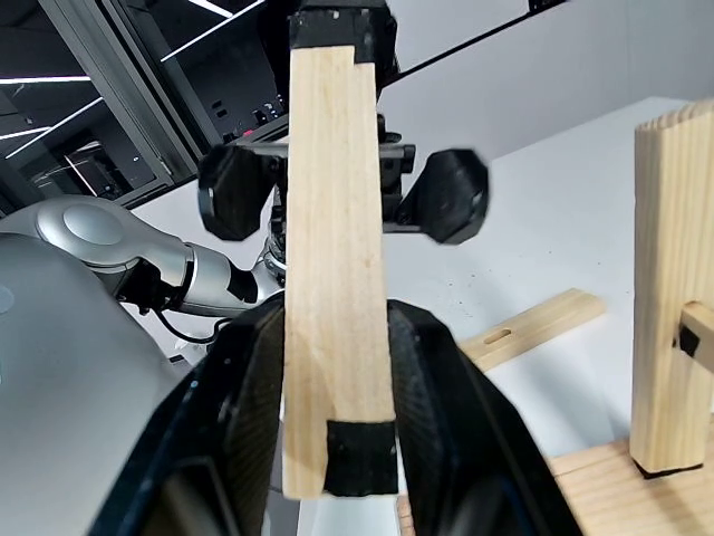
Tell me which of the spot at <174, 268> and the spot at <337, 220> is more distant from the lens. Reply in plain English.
I think the spot at <174, 268>.
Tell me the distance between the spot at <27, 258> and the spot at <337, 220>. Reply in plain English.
Around 25.4 cm.
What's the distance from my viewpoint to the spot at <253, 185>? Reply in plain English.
About 17.4 cm.
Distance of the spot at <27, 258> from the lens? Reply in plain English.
About 23.1 cm.
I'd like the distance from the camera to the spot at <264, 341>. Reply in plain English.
The spot at <264, 341> sits about 7.7 cm away.
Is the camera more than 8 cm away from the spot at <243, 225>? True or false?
True.
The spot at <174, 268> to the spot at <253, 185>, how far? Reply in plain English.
Approximately 19.9 cm.
